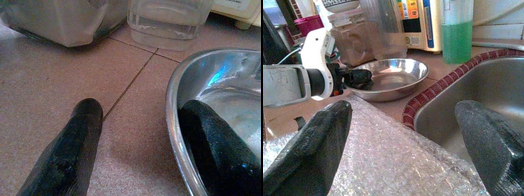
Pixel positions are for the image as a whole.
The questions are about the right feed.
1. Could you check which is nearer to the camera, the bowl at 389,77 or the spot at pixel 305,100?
The spot at pixel 305,100.
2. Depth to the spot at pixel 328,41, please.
274 mm.
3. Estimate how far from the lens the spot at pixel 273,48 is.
371 mm.
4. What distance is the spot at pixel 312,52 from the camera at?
264 mm.
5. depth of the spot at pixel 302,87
231 mm.
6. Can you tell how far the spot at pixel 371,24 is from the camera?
412 mm.
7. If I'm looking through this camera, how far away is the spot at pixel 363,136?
192 mm.
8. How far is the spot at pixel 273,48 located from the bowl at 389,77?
275 mm.
